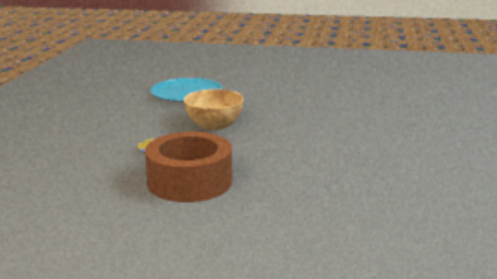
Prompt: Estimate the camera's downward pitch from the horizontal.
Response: Approx. 23°.

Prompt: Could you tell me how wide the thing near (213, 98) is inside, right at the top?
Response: Approx. 8.8 cm.

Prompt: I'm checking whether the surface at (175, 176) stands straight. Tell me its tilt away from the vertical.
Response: Approx. 0°.

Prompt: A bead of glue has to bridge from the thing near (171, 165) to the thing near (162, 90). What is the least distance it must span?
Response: Approx. 24.0 cm.

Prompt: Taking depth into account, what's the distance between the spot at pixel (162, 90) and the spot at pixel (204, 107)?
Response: Approx. 16.0 cm.

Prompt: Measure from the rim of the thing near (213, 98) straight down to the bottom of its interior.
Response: Approx. 3.8 cm.

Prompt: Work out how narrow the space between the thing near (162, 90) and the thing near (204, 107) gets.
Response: Approx. 6.1 cm.

